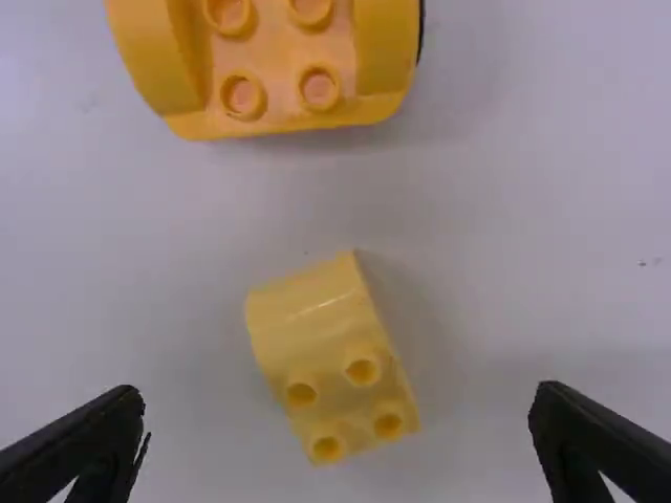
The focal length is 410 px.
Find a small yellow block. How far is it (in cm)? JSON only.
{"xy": [336, 363], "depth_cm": 9.7}
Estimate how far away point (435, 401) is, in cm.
12.5
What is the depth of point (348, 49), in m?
0.080
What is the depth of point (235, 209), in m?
0.111
